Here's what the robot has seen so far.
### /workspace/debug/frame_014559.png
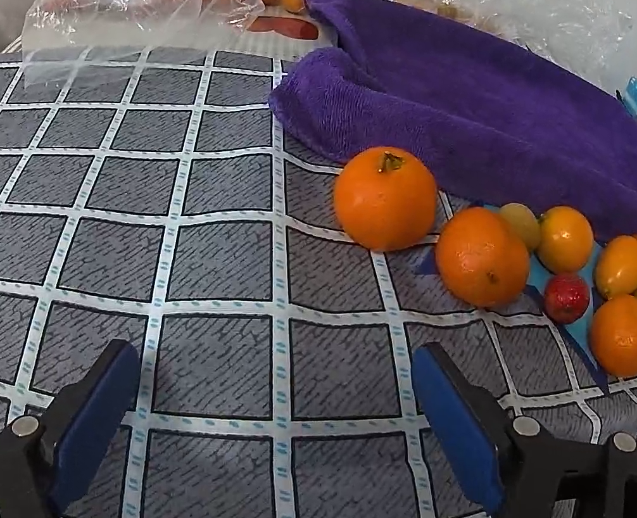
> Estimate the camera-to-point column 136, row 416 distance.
I'd estimate 9.8 centimetres.
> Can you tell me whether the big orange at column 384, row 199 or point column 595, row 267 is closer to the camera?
It's the big orange at column 384, row 199.
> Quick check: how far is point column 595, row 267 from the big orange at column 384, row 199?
My estimate is 14.4 centimetres.
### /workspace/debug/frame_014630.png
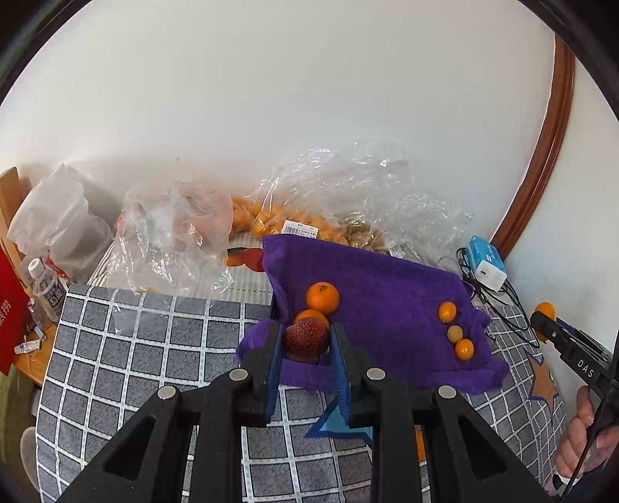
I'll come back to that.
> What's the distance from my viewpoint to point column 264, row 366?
Roughly 7.8 centimetres from the viewpoint.
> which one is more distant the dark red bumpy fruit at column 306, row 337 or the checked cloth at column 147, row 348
The checked cloth sits farther back.
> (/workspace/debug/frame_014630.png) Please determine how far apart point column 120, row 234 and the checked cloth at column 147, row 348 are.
Approximately 15.2 centimetres.
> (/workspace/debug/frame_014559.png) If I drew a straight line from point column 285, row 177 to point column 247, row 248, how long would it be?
Roughly 4.2 centimetres in a straight line.
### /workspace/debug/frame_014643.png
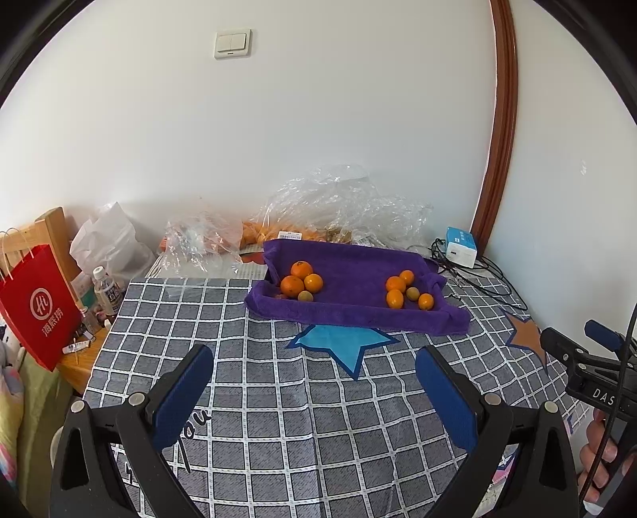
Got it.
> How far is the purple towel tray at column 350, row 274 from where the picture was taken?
The depth is 50.1 centimetres.
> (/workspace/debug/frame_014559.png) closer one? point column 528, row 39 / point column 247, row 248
Point column 247, row 248, by the look of it.
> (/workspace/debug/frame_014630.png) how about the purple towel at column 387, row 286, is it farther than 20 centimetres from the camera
yes
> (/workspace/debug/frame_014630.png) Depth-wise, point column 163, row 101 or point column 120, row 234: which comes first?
Point column 120, row 234, I think.
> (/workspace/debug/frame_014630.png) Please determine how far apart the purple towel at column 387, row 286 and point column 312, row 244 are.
Best guess: 13.8 centimetres.
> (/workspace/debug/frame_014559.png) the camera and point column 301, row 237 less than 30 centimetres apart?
yes
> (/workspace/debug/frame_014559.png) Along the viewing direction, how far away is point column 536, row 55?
30.2 centimetres from the camera.
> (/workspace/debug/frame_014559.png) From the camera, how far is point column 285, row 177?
Its depth is about 16.5 centimetres.
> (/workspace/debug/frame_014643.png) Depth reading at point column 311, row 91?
47.3 centimetres or so.
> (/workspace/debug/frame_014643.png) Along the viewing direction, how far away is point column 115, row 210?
Approximately 43.5 centimetres.
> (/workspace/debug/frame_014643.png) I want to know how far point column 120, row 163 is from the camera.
Roughly 48.4 centimetres from the viewpoint.
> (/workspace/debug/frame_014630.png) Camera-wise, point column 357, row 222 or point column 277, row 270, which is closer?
Point column 277, row 270 is closer.
